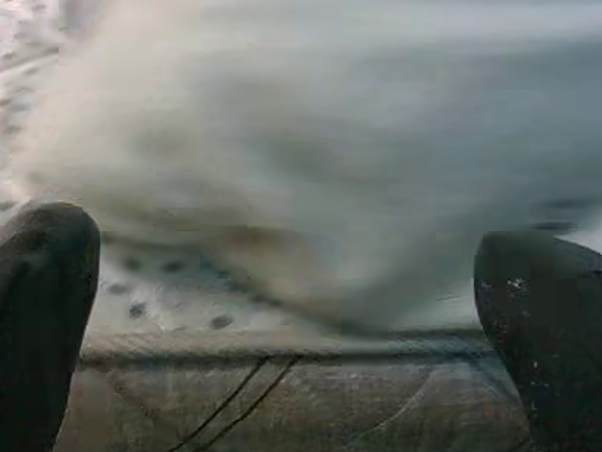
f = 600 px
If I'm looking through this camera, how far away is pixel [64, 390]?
8.7 centimetres.

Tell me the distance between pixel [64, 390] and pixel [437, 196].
12.0 centimetres.

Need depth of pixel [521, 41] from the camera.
16.6 centimetres.

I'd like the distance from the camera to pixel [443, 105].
16.8 centimetres.

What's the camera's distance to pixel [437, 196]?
17.6 centimetres.

